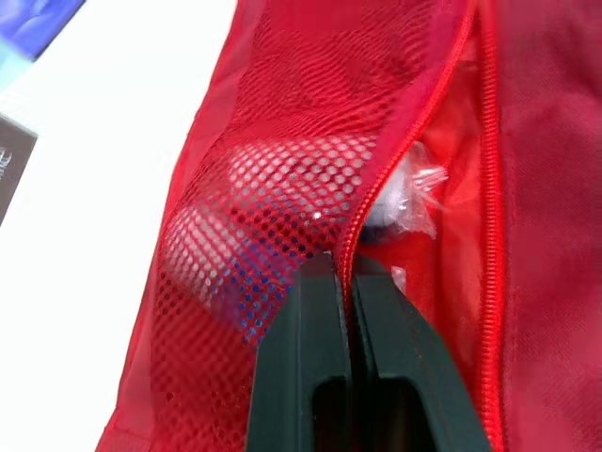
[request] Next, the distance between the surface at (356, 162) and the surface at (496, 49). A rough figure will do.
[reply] 8 cm
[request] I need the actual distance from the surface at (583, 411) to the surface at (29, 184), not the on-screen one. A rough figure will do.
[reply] 34 cm
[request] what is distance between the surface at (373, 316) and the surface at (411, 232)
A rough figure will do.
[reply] 6 cm
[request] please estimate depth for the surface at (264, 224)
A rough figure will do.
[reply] 12 cm
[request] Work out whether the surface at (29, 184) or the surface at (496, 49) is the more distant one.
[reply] the surface at (29, 184)
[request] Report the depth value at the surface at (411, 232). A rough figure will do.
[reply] 12 cm
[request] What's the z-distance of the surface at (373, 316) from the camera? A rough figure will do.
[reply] 7 cm
